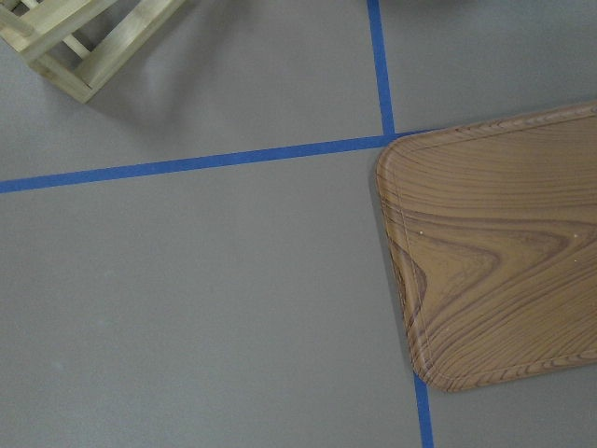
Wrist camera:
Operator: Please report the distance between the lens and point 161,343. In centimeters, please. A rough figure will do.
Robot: The depth is 37 cm.
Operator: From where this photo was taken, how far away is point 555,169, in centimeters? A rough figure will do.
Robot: I'd estimate 36 cm.
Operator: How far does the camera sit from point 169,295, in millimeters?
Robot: Point 169,295 sits about 371 mm away.
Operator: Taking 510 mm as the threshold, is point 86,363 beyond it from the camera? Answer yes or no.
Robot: No
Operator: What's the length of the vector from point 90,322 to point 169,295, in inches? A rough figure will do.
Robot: My estimate is 3 in.
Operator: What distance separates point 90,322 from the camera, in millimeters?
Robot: It's 370 mm away.
